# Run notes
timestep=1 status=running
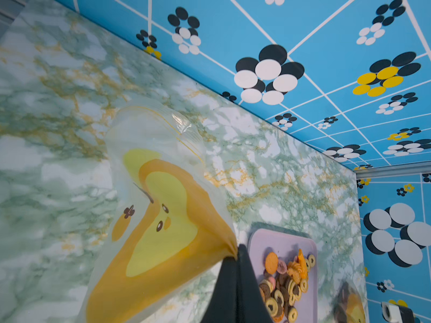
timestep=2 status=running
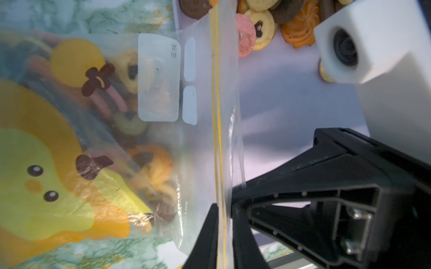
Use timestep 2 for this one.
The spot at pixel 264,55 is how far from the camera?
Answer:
approximately 15.0 cm
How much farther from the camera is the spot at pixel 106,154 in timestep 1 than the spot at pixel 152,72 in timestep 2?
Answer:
19.7 cm
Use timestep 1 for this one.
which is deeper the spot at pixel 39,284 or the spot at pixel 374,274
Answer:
the spot at pixel 374,274
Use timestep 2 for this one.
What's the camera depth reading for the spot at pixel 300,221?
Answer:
approximately 10.0 cm
